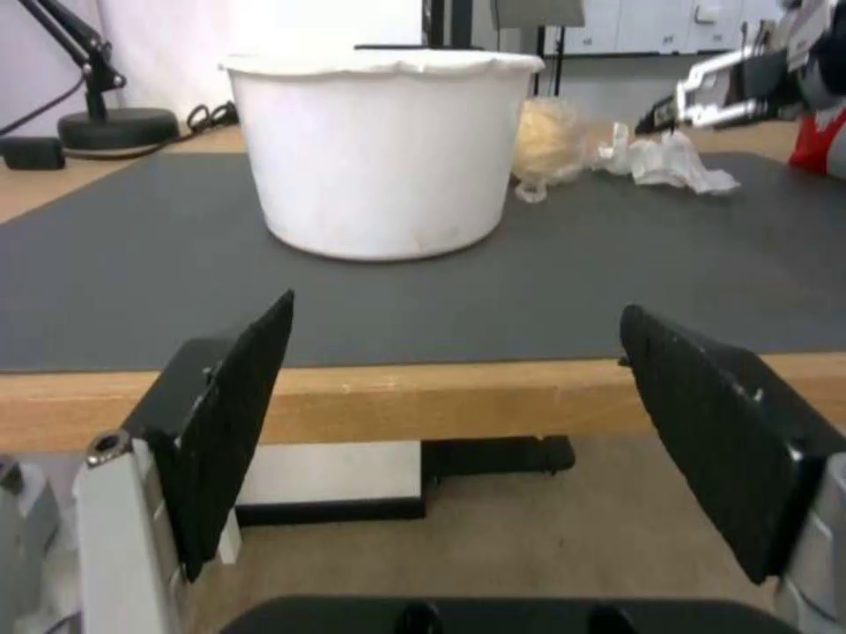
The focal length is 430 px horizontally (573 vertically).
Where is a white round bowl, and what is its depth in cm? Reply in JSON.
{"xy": [381, 149], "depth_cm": 24.8}
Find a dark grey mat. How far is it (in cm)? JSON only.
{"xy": [131, 281], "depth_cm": 26.6}
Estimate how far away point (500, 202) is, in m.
0.320
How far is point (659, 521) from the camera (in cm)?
113.4
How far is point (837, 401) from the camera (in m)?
0.210
